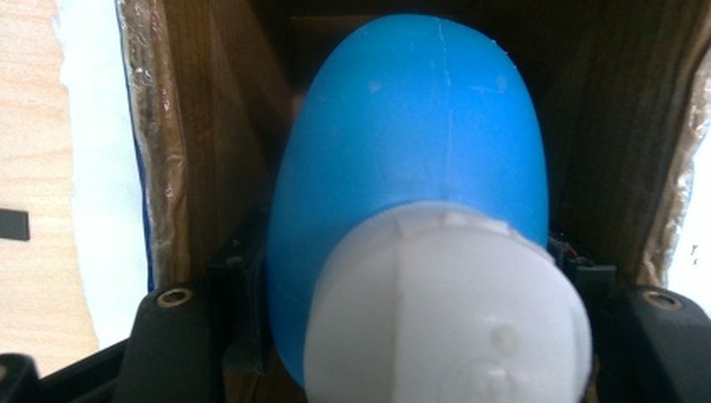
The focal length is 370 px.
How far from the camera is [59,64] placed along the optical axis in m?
0.224

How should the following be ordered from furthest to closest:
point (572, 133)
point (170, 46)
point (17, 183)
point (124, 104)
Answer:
1. point (17, 183)
2. point (124, 104)
3. point (572, 133)
4. point (170, 46)

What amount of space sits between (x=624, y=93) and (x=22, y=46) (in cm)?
30.8

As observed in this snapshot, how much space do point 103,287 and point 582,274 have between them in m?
0.286

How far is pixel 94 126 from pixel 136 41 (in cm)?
20.8

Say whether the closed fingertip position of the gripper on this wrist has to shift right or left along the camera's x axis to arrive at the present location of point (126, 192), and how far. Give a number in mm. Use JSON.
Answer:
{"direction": "left", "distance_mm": 158}

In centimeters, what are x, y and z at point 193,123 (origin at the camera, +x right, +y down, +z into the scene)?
(-2.9, -1.4, 6.6)

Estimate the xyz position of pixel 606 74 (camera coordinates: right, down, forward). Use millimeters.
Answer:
(58, -29, 84)

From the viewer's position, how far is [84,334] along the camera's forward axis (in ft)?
0.887

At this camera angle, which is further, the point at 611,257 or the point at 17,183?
the point at 17,183

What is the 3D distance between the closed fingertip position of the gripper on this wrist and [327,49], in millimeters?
140

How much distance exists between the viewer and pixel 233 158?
3.53 inches

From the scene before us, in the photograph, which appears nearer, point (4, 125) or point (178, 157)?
point (178, 157)

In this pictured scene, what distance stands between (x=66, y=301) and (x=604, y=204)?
33.3 centimetres

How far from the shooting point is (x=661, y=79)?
68mm

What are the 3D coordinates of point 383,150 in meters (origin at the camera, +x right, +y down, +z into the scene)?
(0.005, -0.010, 0.070)

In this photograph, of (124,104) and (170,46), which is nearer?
(170,46)

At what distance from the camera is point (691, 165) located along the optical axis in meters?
0.065

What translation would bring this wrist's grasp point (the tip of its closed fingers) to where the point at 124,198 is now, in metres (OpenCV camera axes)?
(-0.160, -0.010, 0.122)

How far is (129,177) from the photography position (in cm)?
23.2

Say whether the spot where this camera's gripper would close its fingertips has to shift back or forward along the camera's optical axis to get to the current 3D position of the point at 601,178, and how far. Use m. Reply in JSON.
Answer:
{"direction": "back", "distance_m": 0.041}

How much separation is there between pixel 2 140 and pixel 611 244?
1.081 ft

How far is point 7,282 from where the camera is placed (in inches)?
10.28

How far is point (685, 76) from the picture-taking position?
2.53 inches

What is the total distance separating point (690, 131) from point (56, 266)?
34.0 cm

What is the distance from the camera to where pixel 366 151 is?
70 mm

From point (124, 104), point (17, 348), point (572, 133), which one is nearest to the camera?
point (572, 133)
